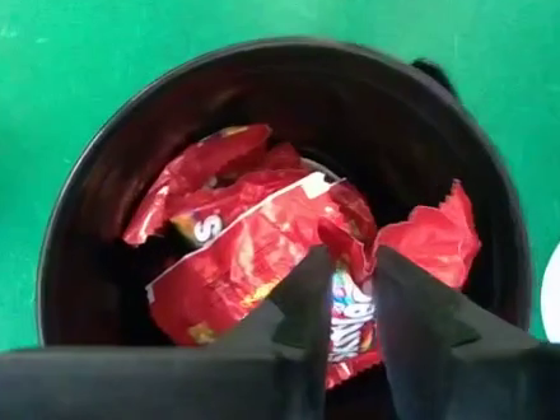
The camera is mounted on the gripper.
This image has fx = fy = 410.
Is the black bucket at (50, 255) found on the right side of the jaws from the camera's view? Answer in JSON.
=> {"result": false}
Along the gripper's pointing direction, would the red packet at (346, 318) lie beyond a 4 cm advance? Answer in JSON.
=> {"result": false}
